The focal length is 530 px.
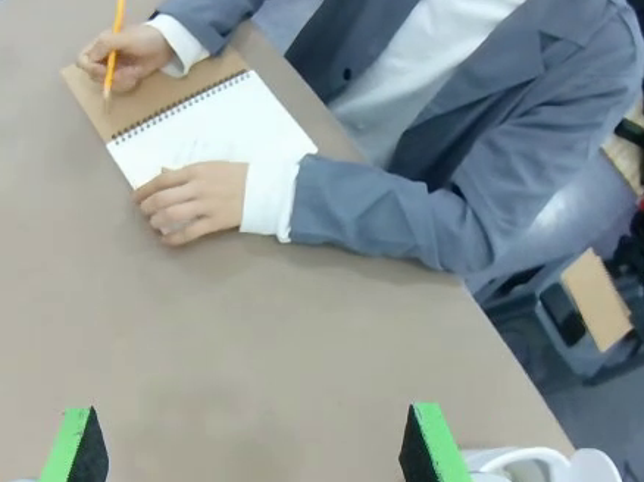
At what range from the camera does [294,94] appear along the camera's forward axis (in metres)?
0.661

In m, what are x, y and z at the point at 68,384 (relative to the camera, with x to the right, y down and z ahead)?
(-0.255, 0.140, 0.482)

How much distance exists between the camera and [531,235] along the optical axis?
70.53 inches

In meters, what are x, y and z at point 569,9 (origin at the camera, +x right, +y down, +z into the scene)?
(0.254, -0.243, 0.477)

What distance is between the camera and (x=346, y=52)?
0.657 m

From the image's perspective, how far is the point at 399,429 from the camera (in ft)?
1.768

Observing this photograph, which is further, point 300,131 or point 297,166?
point 300,131

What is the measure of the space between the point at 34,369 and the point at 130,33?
14.90 inches

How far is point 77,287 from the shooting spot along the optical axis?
1.704 feet

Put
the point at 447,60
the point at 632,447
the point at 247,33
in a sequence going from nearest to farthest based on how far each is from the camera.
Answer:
1. the point at 447,60
2. the point at 247,33
3. the point at 632,447

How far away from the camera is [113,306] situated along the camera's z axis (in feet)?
1.710

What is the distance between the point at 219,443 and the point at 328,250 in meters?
0.238

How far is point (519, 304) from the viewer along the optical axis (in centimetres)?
123.6

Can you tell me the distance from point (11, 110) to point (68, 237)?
19.8 centimetres

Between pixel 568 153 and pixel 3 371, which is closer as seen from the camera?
pixel 3 371

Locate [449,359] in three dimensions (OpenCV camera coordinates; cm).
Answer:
(14.4, 13.1, 57.9)

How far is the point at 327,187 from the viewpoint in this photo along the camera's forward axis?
0.550m

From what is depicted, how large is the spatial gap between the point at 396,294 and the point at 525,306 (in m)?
0.746

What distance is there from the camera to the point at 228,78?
2.123ft

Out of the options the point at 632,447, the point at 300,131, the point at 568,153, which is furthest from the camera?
the point at 632,447

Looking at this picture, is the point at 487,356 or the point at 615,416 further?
the point at 615,416

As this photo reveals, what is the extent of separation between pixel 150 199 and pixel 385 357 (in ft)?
0.983

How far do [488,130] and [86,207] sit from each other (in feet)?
1.478
